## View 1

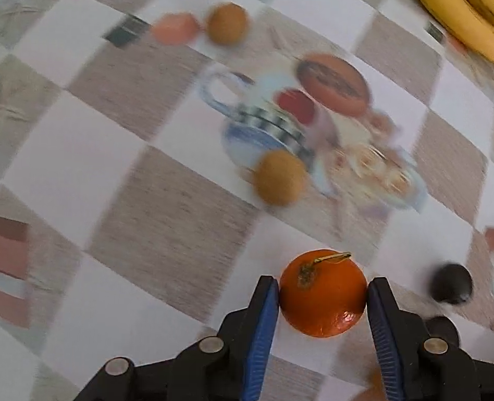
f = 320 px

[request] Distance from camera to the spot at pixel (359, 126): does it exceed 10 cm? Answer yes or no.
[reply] Yes
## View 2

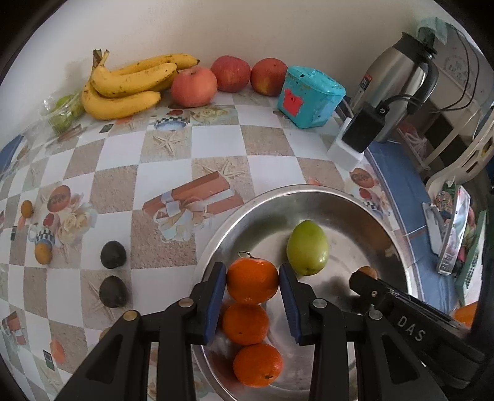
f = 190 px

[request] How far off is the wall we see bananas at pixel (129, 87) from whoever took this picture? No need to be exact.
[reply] About 19 cm
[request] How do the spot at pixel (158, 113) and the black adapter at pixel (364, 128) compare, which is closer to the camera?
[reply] The black adapter at pixel (364, 128)
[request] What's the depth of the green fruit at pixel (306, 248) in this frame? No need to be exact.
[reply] About 15 cm
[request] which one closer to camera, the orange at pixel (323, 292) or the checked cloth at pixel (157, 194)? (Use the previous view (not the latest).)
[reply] The orange
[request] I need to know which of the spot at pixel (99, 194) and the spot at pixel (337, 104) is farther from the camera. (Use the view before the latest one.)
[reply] The spot at pixel (337, 104)
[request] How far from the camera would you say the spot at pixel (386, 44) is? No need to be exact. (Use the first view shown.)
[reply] About 19 cm
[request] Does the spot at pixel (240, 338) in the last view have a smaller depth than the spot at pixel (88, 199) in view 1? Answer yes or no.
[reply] Yes
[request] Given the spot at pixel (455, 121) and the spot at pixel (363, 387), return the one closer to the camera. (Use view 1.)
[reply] The spot at pixel (363, 387)
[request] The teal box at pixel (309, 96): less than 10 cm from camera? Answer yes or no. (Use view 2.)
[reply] No
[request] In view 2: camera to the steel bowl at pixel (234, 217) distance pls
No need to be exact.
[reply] About 15 cm
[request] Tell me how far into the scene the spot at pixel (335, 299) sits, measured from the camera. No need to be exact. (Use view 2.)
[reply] About 17 cm
